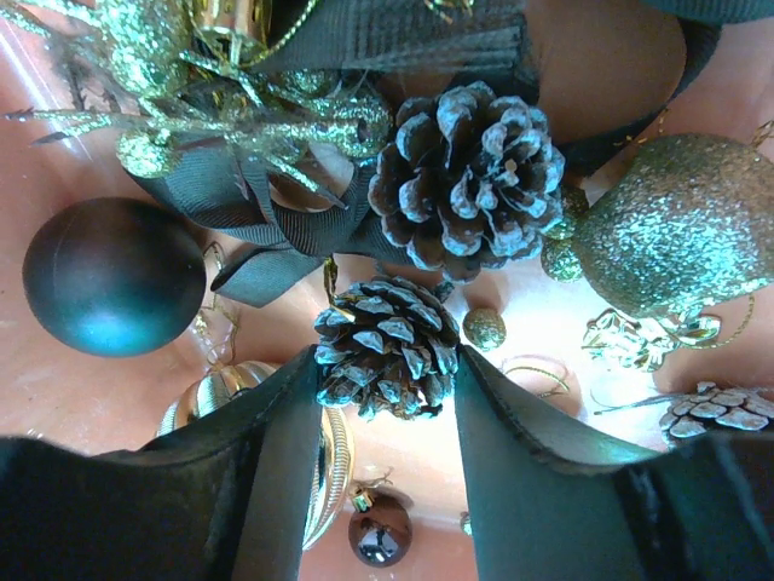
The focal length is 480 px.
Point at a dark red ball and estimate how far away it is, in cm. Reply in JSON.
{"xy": [114, 266], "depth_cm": 12.4}
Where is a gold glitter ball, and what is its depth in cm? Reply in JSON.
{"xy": [481, 326], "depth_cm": 14.7}
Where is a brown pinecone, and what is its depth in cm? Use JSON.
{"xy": [714, 408], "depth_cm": 13.7}
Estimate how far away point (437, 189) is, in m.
0.09
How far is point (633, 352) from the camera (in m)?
0.15
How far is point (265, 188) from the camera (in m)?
0.12
